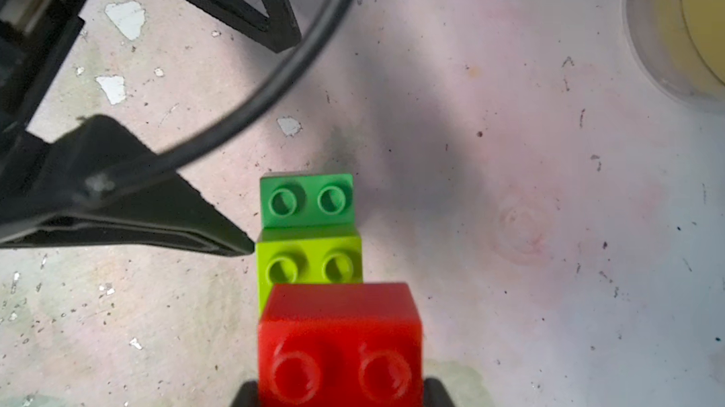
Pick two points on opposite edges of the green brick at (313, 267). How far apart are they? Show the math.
Actual size ≈ 2.9 cm
Opposite edges: (257, 270), (362, 265)
Size in pixels = √((362 - 257)² + (270 - 265)²) = 105 px
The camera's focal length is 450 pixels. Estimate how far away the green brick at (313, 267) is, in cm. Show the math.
Depth = focal length · actual size / size in pixels = 450 · 2.9 / 105 = 12.4 cm
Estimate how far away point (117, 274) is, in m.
0.245
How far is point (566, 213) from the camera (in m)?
0.264
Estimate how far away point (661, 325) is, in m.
0.270
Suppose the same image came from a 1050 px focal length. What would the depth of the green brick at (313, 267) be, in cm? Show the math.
Depth = focal length · actual size / size in pixels = 1050 · 2.9 / 105 = 29.0 cm
